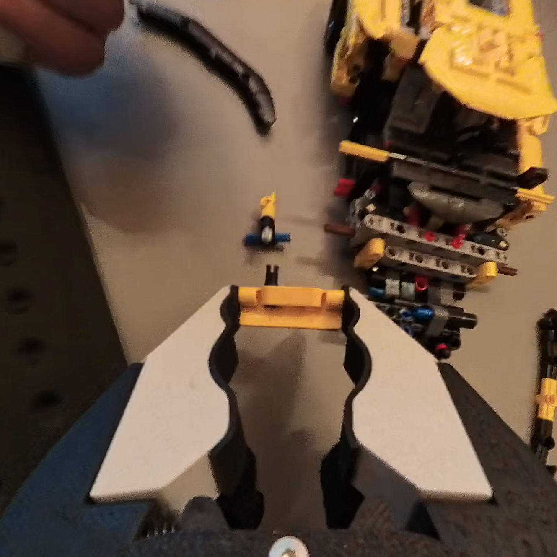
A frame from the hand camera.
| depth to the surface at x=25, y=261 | 14.4 cm |
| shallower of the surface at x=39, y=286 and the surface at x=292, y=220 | the surface at x=39, y=286 |
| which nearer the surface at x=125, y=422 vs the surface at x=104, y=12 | the surface at x=125, y=422 |
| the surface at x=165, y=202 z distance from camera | 18.9 cm |
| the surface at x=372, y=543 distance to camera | 4.5 cm |
